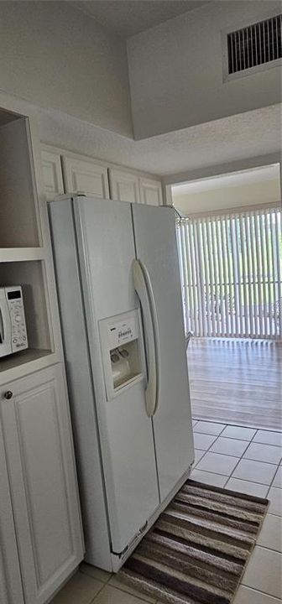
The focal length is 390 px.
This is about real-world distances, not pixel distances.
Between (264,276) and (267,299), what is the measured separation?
1.21ft

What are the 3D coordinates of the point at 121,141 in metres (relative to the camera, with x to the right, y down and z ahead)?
(-0.12, -0.97, 2.32)

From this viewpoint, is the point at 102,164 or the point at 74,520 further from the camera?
the point at 102,164

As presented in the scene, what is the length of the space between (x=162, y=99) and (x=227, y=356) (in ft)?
12.5

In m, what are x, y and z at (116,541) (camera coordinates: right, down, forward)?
(-0.11, 1.10, 1.77)

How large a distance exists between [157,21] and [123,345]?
175 cm

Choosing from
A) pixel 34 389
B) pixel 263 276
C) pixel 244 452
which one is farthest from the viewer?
pixel 263 276

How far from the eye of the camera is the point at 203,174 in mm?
3328

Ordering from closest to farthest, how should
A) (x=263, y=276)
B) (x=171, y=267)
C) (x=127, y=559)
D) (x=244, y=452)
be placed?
1. (x=127, y=559)
2. (x=171, y=267)
3. (x=244, y=452)
4. (x=263, y=276)

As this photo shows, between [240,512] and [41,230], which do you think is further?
[240,512]

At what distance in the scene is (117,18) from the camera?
202 centimetres

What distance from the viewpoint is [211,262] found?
6461 mm

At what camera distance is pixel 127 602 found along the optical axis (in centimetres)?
166

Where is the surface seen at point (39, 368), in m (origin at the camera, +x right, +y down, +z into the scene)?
(-0.42, 0.28, 1.61)

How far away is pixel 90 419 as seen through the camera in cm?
175

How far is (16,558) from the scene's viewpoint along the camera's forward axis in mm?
1461

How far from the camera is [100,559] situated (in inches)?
72.4

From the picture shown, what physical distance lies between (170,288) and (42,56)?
1317mm

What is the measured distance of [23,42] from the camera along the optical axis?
5.31 feet

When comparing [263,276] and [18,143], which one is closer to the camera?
[18,143]

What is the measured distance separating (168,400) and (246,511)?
0.75 m

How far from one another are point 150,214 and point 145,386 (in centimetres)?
92

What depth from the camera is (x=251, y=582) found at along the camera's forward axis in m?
1.72
